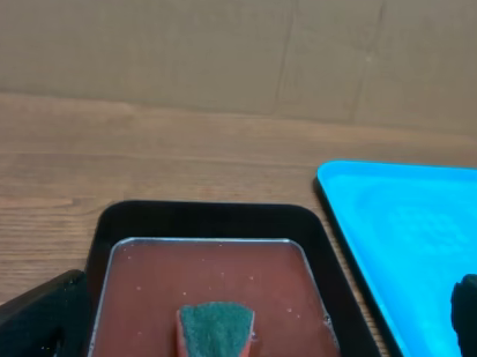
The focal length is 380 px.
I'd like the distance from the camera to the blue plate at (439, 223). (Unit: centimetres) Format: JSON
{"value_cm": 44}

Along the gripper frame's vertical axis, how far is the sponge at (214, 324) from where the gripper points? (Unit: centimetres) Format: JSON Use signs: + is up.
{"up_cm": -13}

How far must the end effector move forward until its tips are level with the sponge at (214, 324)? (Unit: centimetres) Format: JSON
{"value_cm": 10}

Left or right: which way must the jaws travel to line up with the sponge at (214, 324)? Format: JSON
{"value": "left"}

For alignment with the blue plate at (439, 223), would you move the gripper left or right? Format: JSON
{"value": "right"}

